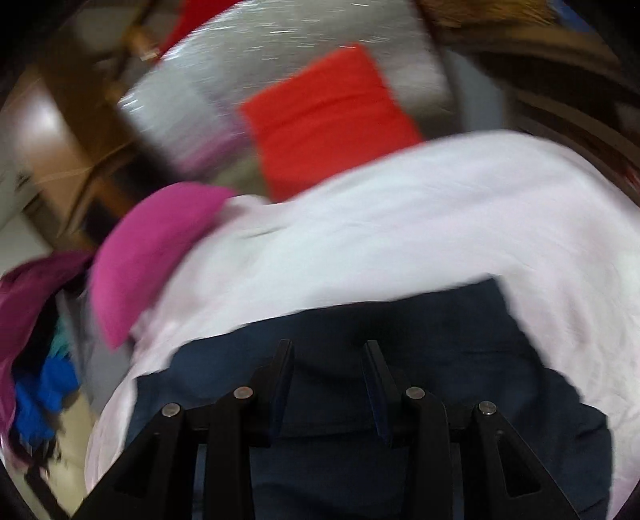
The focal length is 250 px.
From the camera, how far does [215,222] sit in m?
0.457

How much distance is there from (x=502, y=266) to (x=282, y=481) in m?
0.253

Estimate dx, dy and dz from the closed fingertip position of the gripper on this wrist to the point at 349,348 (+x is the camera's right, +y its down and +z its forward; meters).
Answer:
(0.014, 0.004, 0.017)

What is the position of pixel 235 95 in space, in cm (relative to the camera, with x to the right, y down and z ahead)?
(-27.1, -56.8, 55.1)

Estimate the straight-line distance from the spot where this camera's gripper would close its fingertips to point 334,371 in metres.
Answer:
0.020

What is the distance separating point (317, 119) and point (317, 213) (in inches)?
11.32

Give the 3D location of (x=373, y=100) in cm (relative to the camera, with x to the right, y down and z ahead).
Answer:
(11.7, -43.3, 45.9)

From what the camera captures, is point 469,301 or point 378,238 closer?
point 469,301

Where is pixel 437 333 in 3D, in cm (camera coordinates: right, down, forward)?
(6.4, 2.9, 12.6)

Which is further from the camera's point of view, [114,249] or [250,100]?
[250,100]

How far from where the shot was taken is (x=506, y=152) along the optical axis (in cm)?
29.2

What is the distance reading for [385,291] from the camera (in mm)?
245

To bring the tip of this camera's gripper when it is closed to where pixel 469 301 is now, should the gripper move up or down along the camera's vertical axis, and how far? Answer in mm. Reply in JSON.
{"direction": "up", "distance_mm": 25}

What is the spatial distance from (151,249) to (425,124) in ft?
2.594

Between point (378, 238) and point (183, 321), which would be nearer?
point (378, 238)

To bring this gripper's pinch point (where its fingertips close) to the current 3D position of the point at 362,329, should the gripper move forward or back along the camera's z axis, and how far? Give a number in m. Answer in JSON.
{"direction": "forward", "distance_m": 0.021}

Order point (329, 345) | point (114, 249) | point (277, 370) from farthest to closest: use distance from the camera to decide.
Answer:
point (114, 249) → point (329, 345) → point (277, 370)

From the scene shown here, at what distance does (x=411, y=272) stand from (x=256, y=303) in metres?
0.212

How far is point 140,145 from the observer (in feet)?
1.973

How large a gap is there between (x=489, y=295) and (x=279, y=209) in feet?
1.405

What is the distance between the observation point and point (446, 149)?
1.229ft

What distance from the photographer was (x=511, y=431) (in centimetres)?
4.9

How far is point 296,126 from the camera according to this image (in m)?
0.517

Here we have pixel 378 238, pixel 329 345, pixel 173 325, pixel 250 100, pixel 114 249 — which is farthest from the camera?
pixel 250 100

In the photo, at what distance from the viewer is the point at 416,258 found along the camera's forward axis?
9.88 inches

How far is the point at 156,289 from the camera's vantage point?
1.435 ft

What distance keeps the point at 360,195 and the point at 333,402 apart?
13.11 inches
